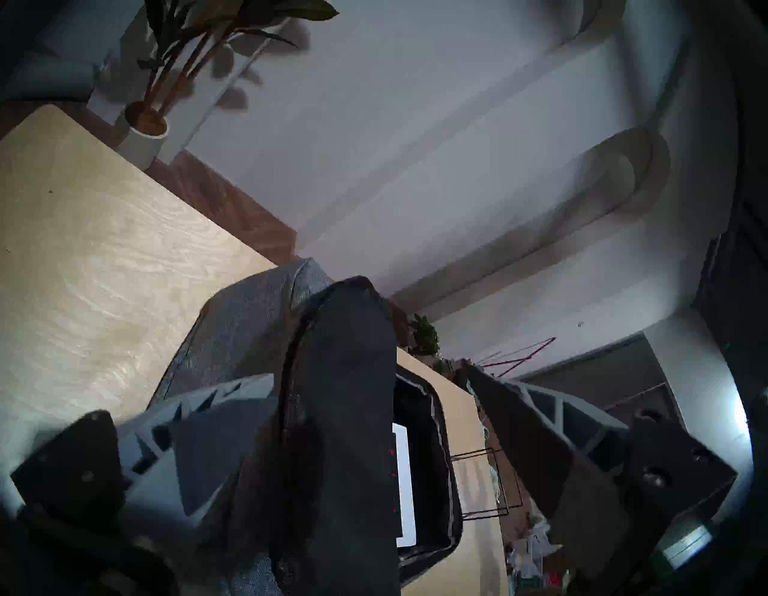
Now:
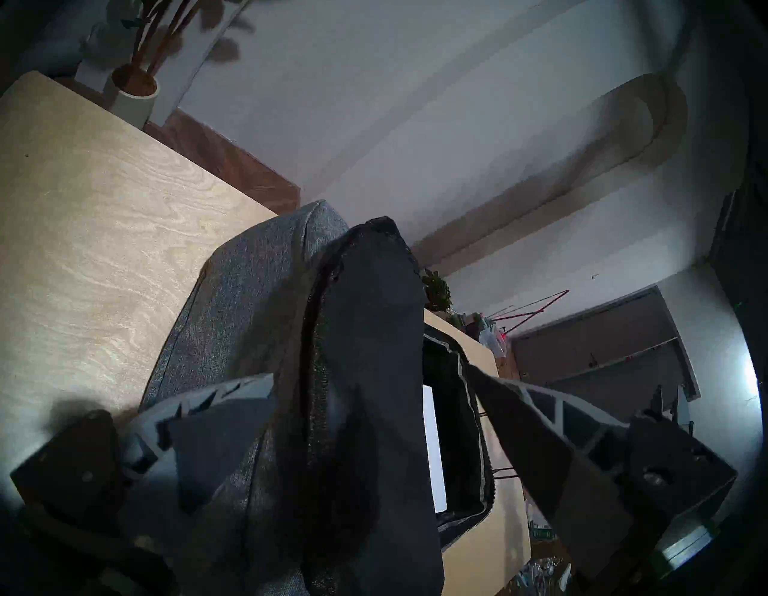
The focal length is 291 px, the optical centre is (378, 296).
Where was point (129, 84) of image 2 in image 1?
[140, 122]
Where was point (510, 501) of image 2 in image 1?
[487, 544]
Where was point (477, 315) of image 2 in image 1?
[465, 361]
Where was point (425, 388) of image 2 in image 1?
[398, 428]
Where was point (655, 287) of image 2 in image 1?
[642, 334]
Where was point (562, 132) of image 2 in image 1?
[545, 188]
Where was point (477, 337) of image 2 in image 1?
[462, 382]
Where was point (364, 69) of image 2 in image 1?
[361, 127]
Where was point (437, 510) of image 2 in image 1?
[405, 543]
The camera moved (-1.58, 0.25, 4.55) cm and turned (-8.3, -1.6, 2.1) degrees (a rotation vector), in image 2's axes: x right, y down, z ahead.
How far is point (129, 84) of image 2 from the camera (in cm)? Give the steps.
Same point in image 1: (140, 122)
Lens distortion: too large to triangulate
Estimated depth ≈ 81.6 cm
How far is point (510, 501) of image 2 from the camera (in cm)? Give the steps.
Same point in image 1: (487, 544)
Lens distortion: too large to triangulate
Estimated depth ≈ 64.9 cm
